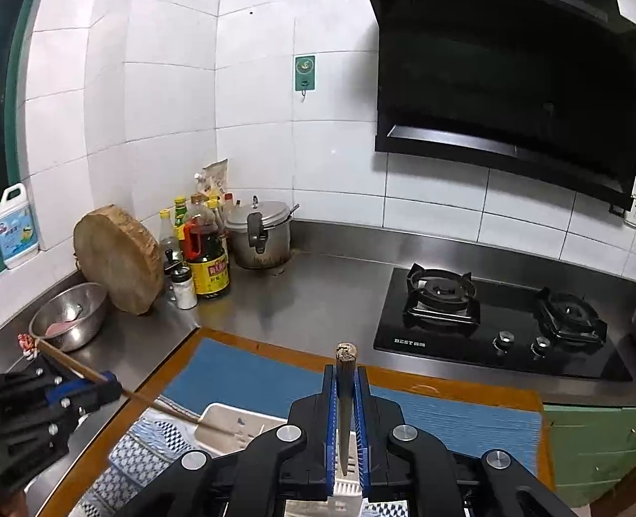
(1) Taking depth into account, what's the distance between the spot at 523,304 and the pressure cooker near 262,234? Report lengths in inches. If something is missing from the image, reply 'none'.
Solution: 31.9
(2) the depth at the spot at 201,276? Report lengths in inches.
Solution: 31.6
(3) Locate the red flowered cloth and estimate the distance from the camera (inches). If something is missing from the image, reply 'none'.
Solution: none
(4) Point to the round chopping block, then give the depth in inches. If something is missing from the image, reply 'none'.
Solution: 116,258, 27.0 in
